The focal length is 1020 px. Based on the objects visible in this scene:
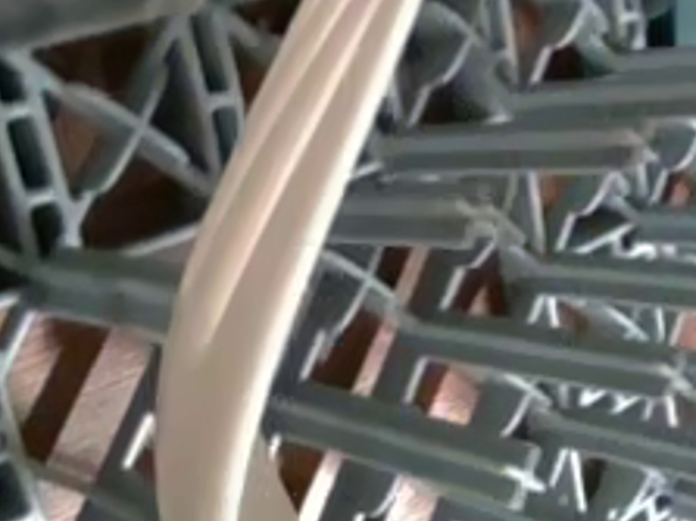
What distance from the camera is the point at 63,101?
0.213 metres

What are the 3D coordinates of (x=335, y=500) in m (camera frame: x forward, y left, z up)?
(0.283, 0.004, -0.067)

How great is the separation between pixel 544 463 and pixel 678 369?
0.113m

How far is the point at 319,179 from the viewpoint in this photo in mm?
107

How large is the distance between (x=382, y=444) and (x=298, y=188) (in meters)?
0.130

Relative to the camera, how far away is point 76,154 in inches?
8.68

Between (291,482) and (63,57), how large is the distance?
5.22 inches

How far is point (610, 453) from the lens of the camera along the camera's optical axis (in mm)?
320

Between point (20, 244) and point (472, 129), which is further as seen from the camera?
point (472, 129)

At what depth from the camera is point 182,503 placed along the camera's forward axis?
0.087m

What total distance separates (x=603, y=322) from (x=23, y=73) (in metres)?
0.211

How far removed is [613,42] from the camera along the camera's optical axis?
34.0 cm

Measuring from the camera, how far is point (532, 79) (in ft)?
1.026

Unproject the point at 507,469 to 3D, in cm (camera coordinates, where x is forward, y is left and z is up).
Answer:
(20.2, -3.1, -4.1)

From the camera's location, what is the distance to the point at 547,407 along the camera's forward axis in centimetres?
32.5

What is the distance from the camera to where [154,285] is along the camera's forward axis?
178 mm

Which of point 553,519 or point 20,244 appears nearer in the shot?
point 20,244

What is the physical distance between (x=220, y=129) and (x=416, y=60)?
0.066 meters

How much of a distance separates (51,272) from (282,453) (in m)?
0.102

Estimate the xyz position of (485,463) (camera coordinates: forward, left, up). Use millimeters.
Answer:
(206, -27, -41)
